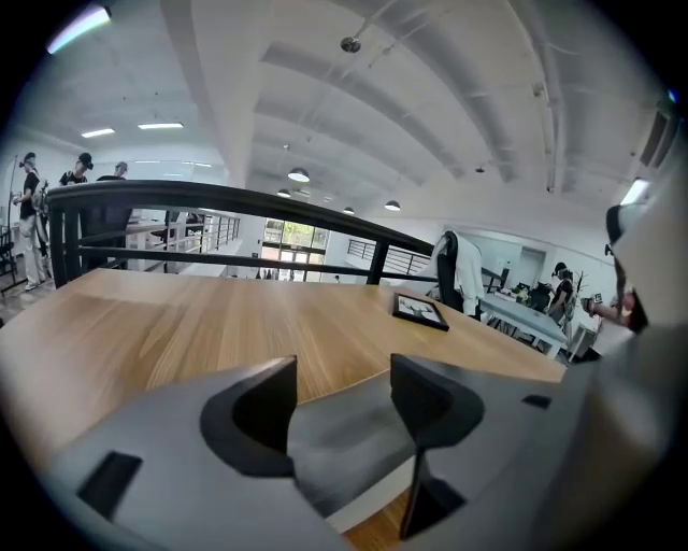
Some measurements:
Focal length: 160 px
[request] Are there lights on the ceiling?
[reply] Yes, there are lights on the ceiling.
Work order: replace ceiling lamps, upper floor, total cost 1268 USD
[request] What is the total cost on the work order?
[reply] The total cost is 1268 USD.
[request] Please report the distance between the lens and the dark railing seen at x=216, y=205. Use feet. Use a full sentence.
[reply] The z-distance from the camera to the dark railing seen at x=216, y=205 is 1.3 feet.
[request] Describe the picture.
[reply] A gripper is held over a wooden table with a framed picture on it, in a bright white room with black railings and several people in the background.
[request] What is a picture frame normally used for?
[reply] Displaying a photo or picture.
